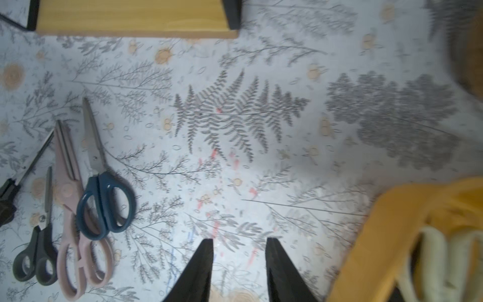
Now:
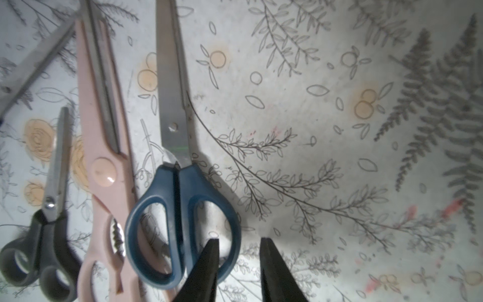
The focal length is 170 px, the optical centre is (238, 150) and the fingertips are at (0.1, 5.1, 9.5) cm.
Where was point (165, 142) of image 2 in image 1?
[92, 166]
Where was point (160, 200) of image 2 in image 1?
[92, 193]
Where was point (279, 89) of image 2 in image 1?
[135, 129]
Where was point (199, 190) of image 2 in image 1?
[109, 182]
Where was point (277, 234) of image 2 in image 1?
[151, 194]
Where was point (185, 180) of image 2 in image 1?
[101, 179]
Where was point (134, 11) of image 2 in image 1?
[77, 119]
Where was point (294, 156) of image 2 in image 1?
[148, 154]
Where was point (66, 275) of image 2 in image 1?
[51, 262]
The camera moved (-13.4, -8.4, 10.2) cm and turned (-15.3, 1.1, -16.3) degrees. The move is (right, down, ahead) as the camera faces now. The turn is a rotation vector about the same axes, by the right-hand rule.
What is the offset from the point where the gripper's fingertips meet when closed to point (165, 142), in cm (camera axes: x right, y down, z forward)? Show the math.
Same point in image 1: (92, 166)
Lens distortion: small
With the camera's turn undone = (92, 166) rotated by (15.3, -1.1, 16.3) degrees = (88, 76)
Parallax in x = 88 − 165 = -77 px
Pixels from centre = 88 − 238 = -150 px
Depth = (focal length × move right − pixels from centre × move ahead) / parallax = (170 × (-13.4) − (-150) × 10.2) / (-77) = (-2278 − (-1530)) / (-77) = -748 / (-77) = 9.7 cm
Right of the camera = (x − centre x) × depth / focal length = (165 − 238) × 9.7 / 170 = -4.2 cm
Down from the camera = (y − centre y) × depth / focal length = (142 − 150) × 9.7 / 170 = -0.5 cm
From the fingertips = (right, down, depth) − fingertips = (-4.2, -0.5, 9.7) − (0.1, 5.1, 9.5) = (-4.3, -5.6, 0.2) cm
Between the fingers? no
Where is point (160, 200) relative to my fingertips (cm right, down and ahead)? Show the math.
Same point in image 1: (92, 193)
Lens distortion: small
With the camera's turn undone = (92, 193) rotated by (15.3, -1.1, 16.3) degrees = (86, 104)
Parallax in y = 104 − 200 = -96 px
Pixels from centre = 104 − 150 = -46 px
Depth = (focal length × move down − pixels from centre × move ahead) / parallax = (170 × (-8.4) − (-46) × 10.2) / (-96) = (-1428 − (-469.2)) / (-96) = -958.8 / (-96) = 10.0 cm
Right of the camera = (x − centre x) × depth / focal length = (160 − 238) × 10.0 / 170 = -4.6 cm
Down from the camera = (y − centre y) × depth / focal length = (200 − 150) × 10.0 / 170 = 2.9 cm
From the fingertips = (right, down, depth) − fingertips = (-4.6, 2.9, 10.0) − (0.1, 5.1, 9.5) = (-4.7, -2.2, 0.5) cm
Between the fingers? no
